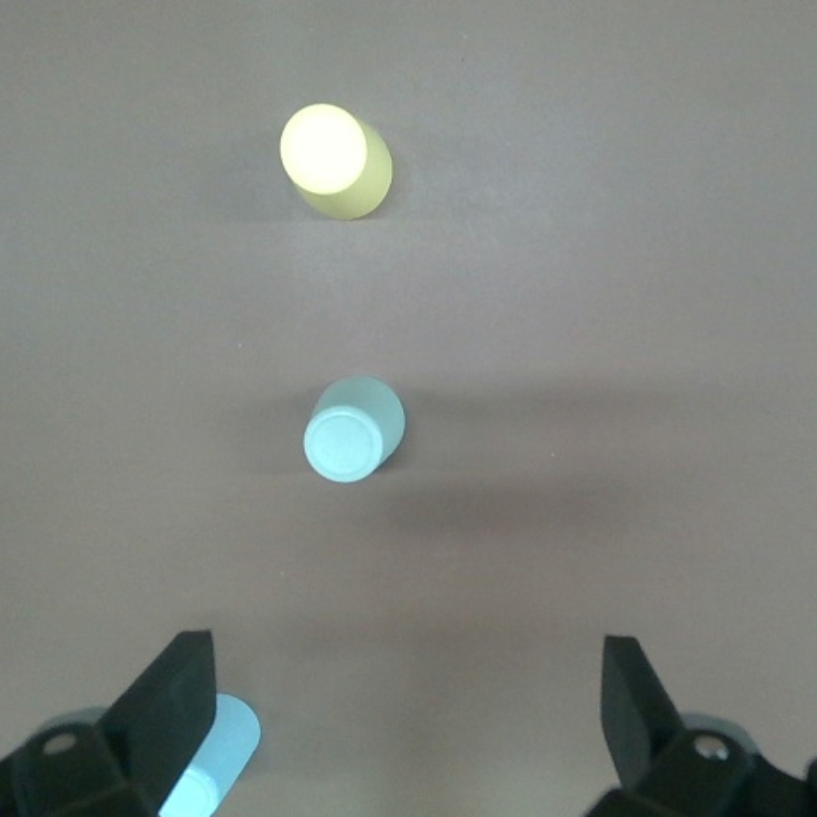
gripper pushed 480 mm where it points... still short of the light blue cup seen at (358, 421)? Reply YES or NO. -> NO
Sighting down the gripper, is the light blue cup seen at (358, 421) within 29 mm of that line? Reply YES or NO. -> NO
